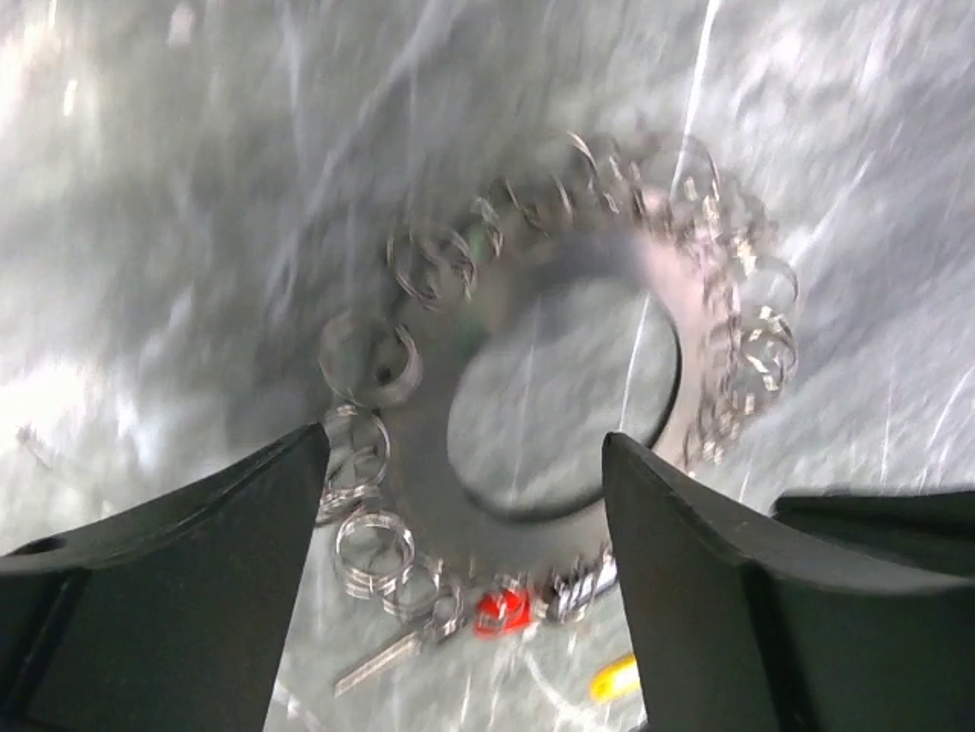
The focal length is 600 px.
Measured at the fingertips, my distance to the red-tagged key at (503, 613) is 109 mm.
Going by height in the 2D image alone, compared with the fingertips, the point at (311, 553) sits lower.
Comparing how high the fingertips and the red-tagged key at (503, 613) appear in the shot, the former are higher.
